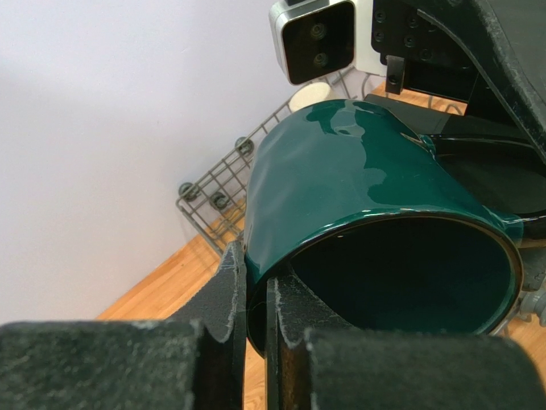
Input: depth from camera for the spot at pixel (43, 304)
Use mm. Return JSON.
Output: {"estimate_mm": 580}
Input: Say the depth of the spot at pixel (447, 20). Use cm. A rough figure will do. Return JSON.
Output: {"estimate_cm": 13}
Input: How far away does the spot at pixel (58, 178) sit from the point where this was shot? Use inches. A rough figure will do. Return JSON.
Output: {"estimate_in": 20}
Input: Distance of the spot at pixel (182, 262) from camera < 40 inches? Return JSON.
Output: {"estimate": true}
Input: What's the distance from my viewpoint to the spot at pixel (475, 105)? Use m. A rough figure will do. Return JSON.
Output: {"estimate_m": 0.18}
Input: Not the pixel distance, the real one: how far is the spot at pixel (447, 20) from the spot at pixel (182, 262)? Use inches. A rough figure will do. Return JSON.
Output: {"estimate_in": 22}
